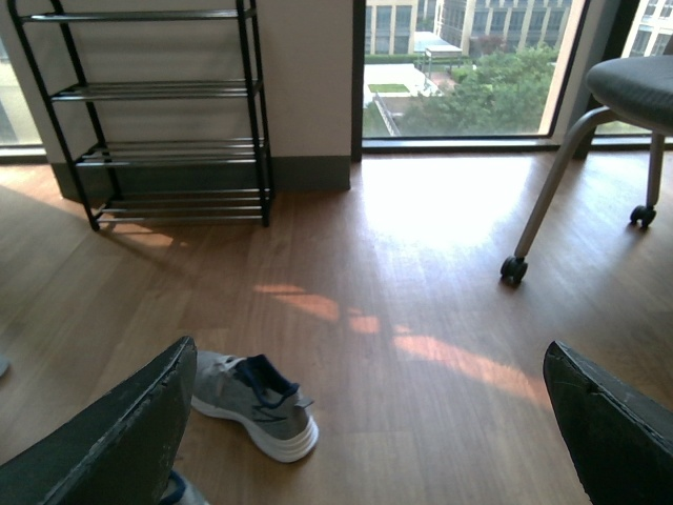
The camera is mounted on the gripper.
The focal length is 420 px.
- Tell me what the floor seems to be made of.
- The floor seems to be made of wood or a wood-look laminate.
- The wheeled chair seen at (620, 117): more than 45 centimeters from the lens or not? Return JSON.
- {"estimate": true}
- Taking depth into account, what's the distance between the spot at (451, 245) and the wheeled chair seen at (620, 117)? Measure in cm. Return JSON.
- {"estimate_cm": 48.0}
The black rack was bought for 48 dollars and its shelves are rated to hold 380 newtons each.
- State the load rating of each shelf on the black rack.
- 380 newtons
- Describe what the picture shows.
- A low view across a wood-look floor shows gray shoes between two dark gripper fingers, with an empty black rack, part of a chair with casters, and windows looking out on trees and buildings.
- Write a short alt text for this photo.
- Gray sneakers on a sunlit brown floor near an empty black rack, a chair on casters and tall windows.
